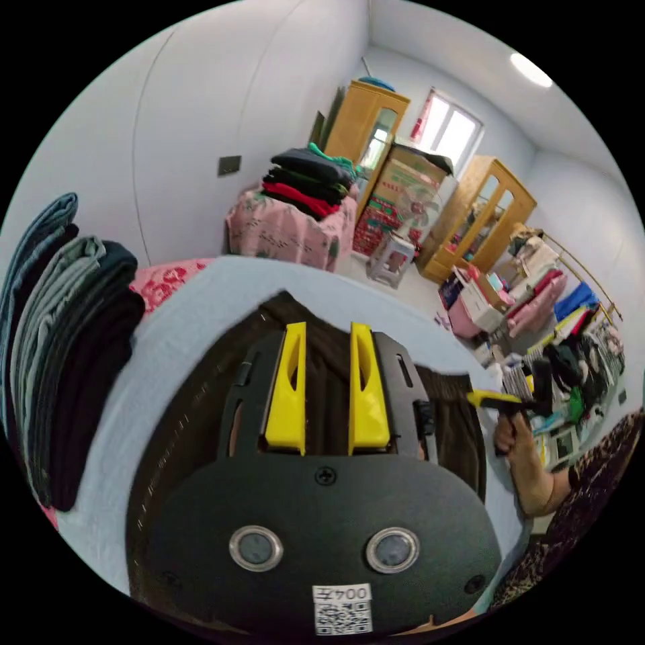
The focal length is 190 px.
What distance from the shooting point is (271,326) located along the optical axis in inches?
10.74

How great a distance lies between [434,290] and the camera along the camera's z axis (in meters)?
2.475

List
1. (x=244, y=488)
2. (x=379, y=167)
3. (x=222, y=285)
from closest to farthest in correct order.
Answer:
(x=244, y=488) → (x=222, y=285) → (x=379, y=167)

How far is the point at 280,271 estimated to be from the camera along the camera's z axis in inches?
14.73

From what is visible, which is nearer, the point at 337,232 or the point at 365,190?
the point at 337,232

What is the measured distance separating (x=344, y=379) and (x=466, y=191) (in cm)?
320.5

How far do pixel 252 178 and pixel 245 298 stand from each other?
1041 mm

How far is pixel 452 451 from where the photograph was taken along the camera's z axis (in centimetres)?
20.2

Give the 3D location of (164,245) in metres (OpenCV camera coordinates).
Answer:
(-0.619, -0.318, 0.530)

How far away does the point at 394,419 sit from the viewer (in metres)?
0.067

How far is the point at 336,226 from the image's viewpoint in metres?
0.901

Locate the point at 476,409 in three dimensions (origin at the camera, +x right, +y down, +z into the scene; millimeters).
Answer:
(262, 141, 251)

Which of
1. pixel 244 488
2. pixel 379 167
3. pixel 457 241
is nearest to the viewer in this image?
pixel 244 488

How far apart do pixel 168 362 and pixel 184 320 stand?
0.073m

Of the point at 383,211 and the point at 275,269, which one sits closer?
the point at 275,269

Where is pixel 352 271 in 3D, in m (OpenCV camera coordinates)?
(0.297, -0.631, 2.049)

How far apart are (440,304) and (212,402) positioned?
2.674m

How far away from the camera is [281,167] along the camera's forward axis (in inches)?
29.87

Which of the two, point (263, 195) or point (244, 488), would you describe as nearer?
point (244, 488)

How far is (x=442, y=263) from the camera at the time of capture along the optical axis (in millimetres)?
2463

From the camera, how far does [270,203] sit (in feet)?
2.558

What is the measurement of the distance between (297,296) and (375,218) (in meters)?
2.308

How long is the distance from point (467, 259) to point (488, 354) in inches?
68.69
